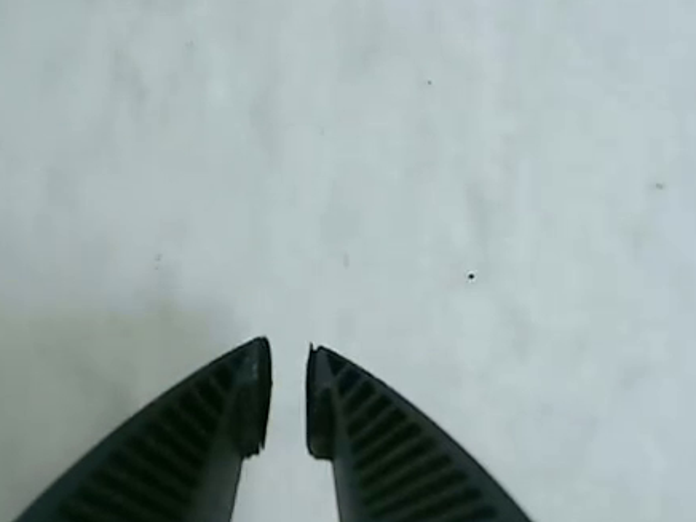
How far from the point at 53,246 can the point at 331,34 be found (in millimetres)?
93

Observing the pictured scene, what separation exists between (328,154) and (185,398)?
9.6cm

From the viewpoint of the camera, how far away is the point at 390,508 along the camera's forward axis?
9.7 cm

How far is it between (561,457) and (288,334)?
0.08 metres

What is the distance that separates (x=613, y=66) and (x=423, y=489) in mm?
163

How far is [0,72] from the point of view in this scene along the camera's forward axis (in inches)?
6.67

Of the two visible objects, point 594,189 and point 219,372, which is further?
point 594,189

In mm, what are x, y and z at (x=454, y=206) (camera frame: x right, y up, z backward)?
(30, 15, -202)

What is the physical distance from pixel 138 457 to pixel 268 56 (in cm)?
12.4

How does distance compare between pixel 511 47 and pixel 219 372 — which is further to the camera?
pixel 511 47

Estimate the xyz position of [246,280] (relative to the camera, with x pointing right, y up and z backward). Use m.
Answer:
(-0.026, -0.005, -0.183)

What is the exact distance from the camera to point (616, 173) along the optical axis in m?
0.21

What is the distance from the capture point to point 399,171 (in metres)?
0.20

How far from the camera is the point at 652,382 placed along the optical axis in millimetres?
204

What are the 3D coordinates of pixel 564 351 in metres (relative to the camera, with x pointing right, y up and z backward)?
(0.060, -0.025, -0.200)

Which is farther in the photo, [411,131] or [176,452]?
[411,131]

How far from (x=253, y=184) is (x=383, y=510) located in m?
0.11

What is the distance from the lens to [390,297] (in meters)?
0.20

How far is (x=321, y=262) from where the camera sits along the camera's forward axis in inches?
7.53

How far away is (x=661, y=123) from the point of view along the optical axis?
0.22 m

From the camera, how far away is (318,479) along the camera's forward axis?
18.0 cm
